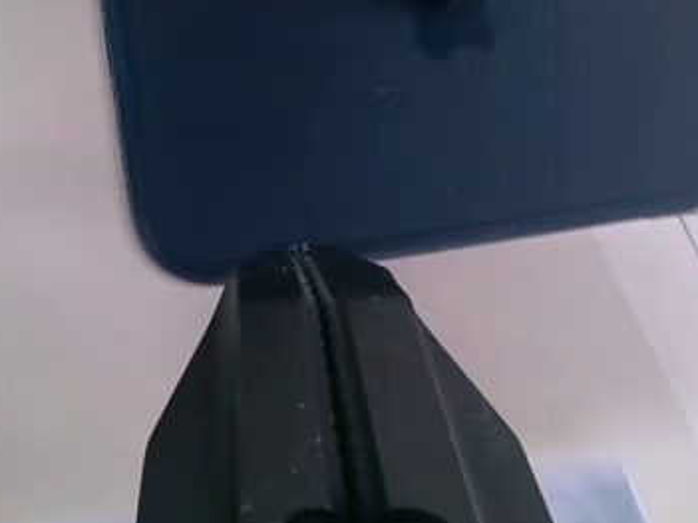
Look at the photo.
Question: farther from camera: pixel [677, 432] or pixel [140, 30]?
Answer: Pixel [677, 432]

Question: From the camera, how far is pixel [197, 283]?
Answer: About 110 millimetres

Question: Tell me whether pixel [653, 386] is closer to the camera than pixel [416, 26]. True or false?
Answer: False

Question: Pixel [243, 64] or pixel [349, 492]: which one is nearer the camera?
Answer: Pixel [349, 492]

Question: How far off is pixel [243, 64] from pixel [197, 283]?
Answer: About 32 millimetres

